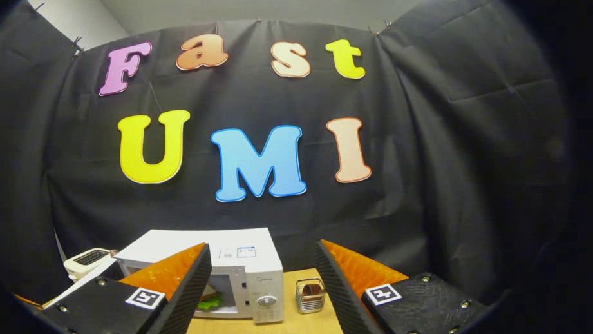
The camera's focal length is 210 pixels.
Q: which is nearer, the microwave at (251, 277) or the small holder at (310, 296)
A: The microwave
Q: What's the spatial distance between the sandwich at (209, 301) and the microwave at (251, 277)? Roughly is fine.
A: 0.22 m
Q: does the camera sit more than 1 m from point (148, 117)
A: No
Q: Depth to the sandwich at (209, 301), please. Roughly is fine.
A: 0.42 m
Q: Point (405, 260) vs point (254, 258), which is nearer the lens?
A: Point (254, 258)
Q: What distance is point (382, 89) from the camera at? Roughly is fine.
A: 0.95 m
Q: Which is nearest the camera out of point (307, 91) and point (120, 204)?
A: Point (120, 204)
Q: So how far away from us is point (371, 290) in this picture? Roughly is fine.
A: 0.08 m
